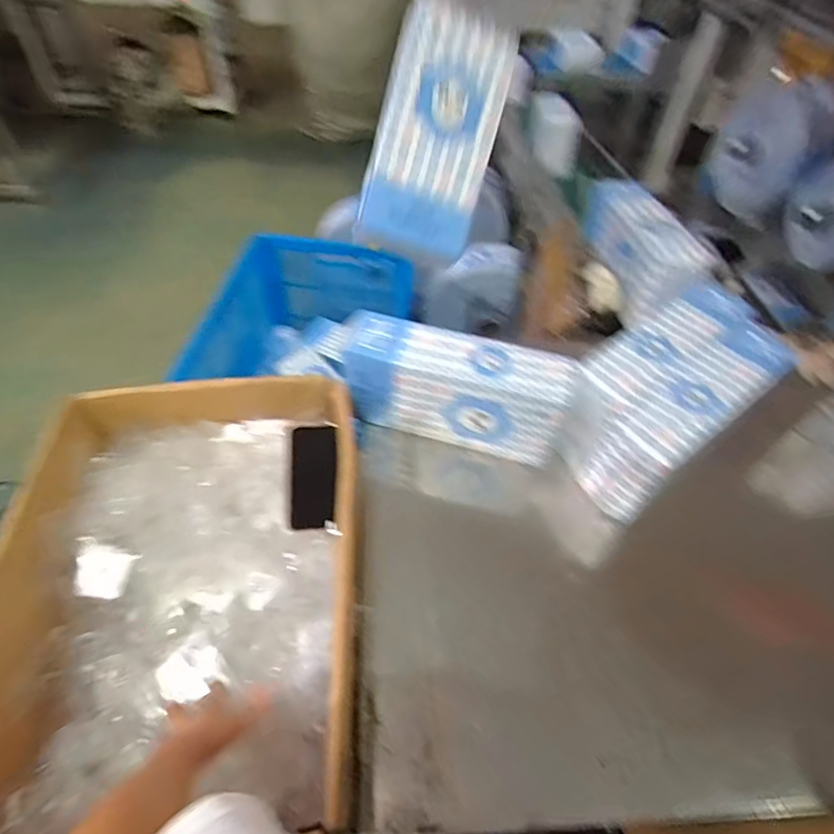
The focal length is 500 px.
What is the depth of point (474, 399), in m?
0.71
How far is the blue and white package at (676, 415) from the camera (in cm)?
75.6
